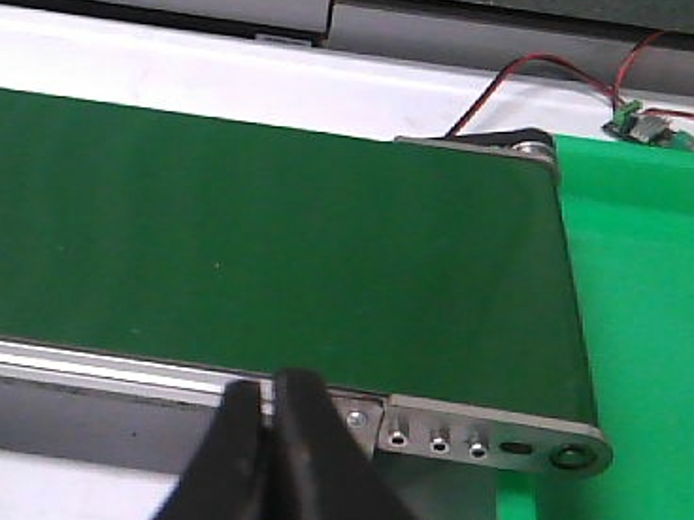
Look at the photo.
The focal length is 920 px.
Input: Note to self: check how much farther point x=138, y=14 is from the camera than point x=148, y=119. [millimeters] Number only.
Output: 148
Input: Which of these is closer to the viewer: point x=677, y=147 or point x=332, y=187?
Output: point x=332, y=187
Input: From the camera's point of view, is point x=628, y=232 more than 400 mm away? (Y/N)
Output: Y
Input: How far apart are point x=138, y=14 and point x=247, y=240 in real space, point to point in millimeters? Number only.
Output: 260
